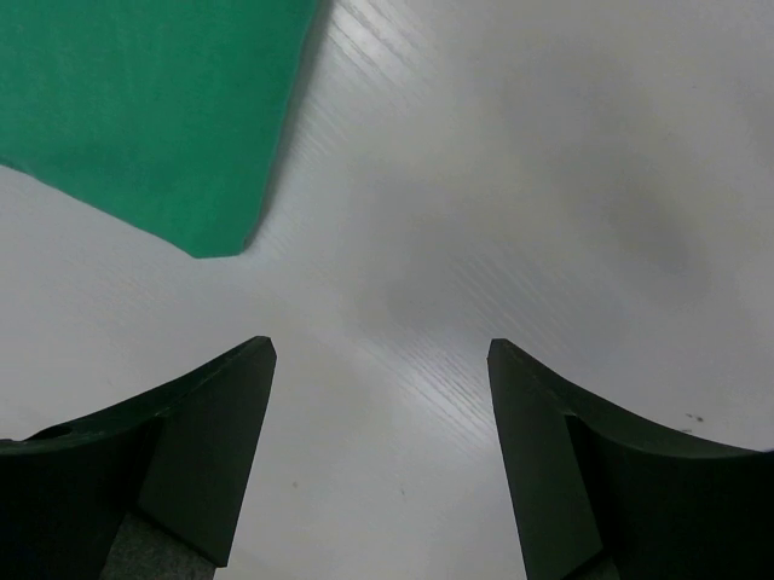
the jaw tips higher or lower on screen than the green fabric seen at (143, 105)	lower
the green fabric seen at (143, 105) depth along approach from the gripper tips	0.094 meters
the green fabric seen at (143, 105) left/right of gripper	left
